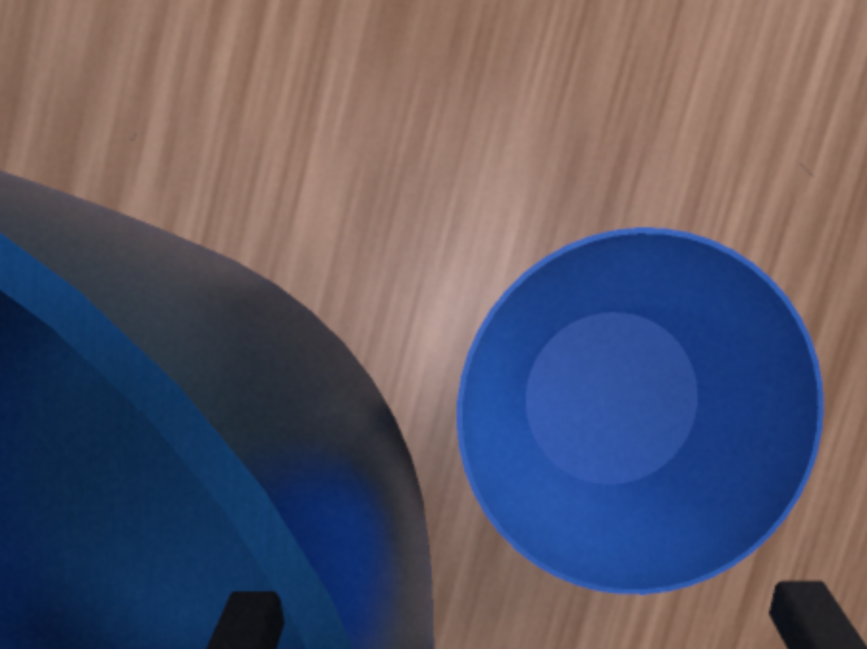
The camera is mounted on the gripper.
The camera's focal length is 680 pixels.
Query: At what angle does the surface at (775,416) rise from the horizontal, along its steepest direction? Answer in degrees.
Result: 60 degrees
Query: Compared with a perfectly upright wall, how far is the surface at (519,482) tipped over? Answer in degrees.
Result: 34 degrees
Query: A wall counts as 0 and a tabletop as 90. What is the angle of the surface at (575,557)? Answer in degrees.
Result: 26 degrees
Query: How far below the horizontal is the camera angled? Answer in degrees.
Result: 88 degrees
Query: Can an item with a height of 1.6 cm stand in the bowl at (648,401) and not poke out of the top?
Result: yes
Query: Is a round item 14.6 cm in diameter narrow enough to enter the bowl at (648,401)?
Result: no
